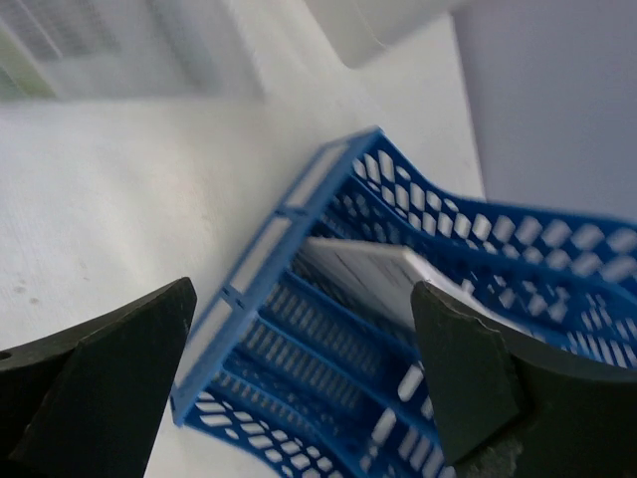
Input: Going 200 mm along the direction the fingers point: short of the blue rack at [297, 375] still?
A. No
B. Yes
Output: A.
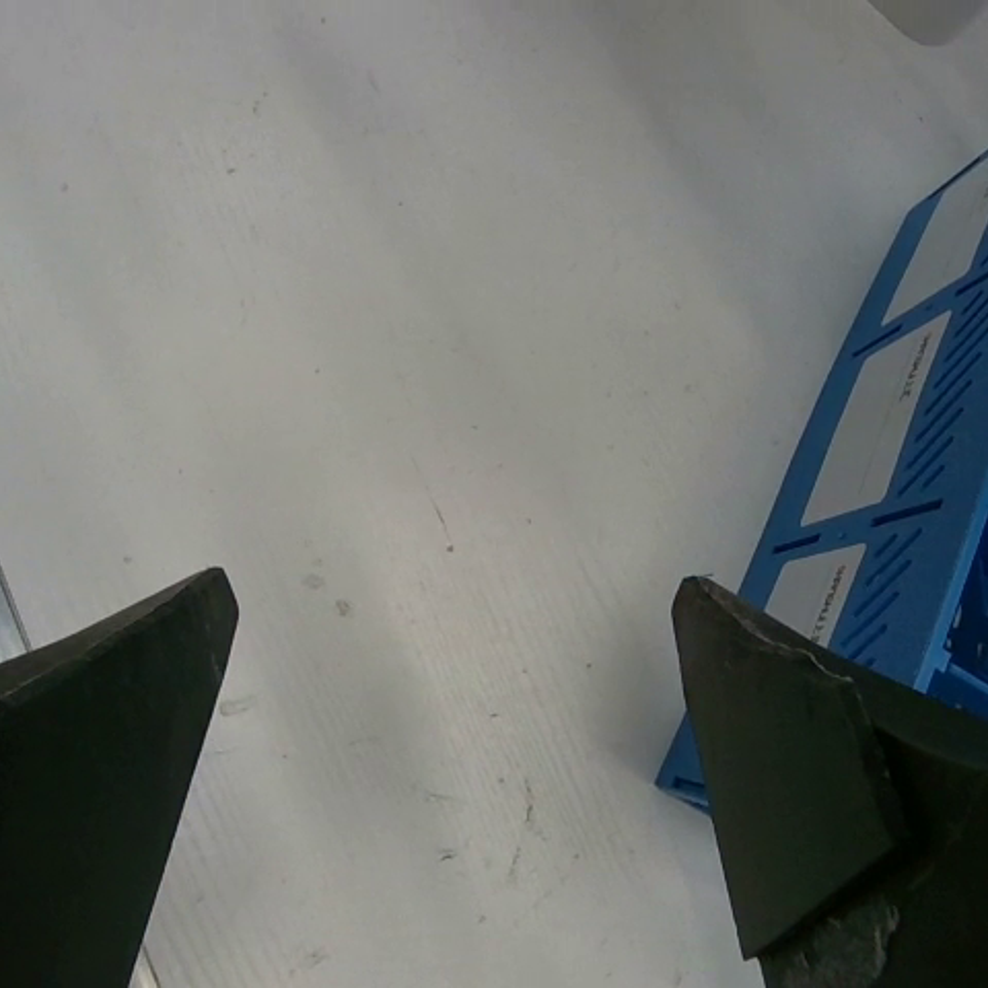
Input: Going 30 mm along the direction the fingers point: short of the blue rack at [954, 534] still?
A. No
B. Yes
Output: B.
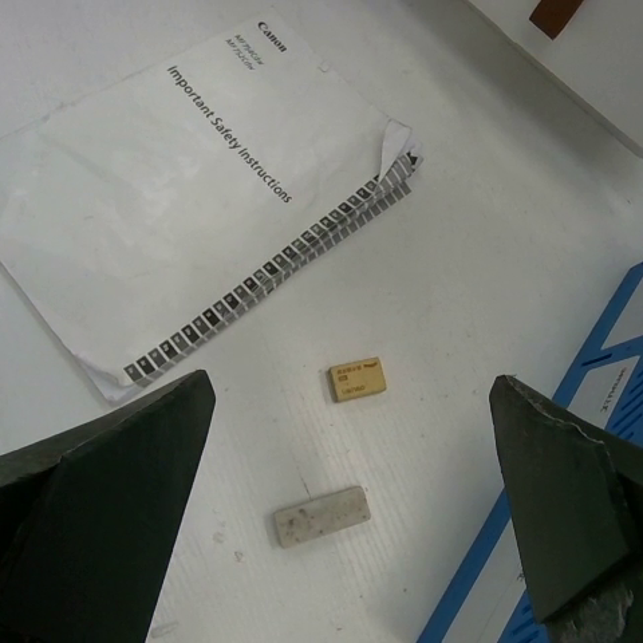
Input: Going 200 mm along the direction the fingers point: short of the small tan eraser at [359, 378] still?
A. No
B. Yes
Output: A.
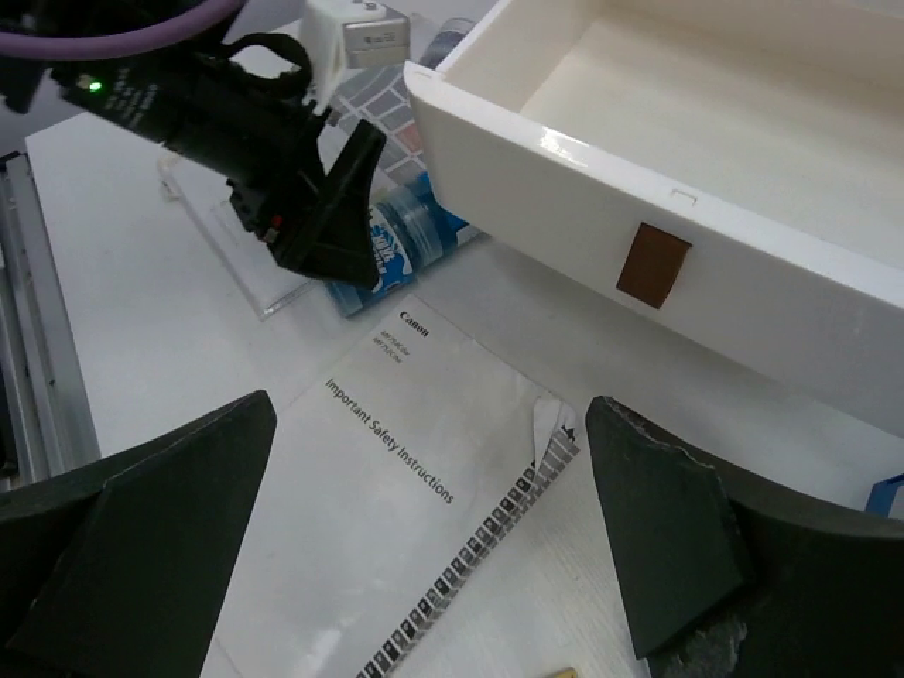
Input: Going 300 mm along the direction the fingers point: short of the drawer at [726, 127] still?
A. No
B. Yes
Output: A.
